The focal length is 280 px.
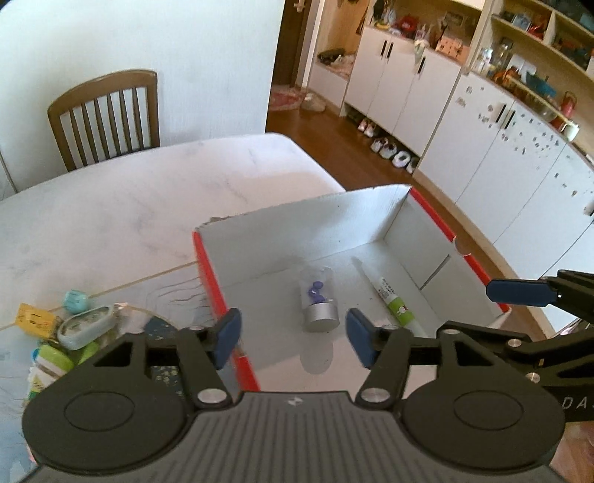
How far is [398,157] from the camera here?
2.055 m

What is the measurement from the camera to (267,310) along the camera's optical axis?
12.71 inches

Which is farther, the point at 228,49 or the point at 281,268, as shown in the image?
the point at 228,49

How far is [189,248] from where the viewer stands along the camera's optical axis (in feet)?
1.198

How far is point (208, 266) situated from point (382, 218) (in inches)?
10.26

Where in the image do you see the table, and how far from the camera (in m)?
(130, 208), 0.387 m

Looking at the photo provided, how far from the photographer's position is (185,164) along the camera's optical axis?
0.474m

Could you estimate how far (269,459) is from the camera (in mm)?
41

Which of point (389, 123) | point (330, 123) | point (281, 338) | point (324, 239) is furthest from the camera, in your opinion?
point (330, 123)

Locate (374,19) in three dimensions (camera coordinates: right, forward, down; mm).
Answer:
(703, 1726, -1977)

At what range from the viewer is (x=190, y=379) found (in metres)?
0.067

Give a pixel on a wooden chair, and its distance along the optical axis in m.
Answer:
(108,115), 0.852 m

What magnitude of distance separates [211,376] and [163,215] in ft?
1.236

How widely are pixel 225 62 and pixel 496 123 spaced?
1.579 meters

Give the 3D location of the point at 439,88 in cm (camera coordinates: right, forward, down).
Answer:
(101.6, 151.8, -110.9)

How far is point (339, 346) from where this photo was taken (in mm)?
309

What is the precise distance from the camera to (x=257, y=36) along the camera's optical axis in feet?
3.049

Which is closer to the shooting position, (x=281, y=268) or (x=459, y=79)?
(x=281, y=268)

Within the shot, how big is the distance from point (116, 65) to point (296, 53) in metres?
2.408

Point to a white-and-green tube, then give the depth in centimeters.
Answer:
(394, 297), 34.2 centimeters
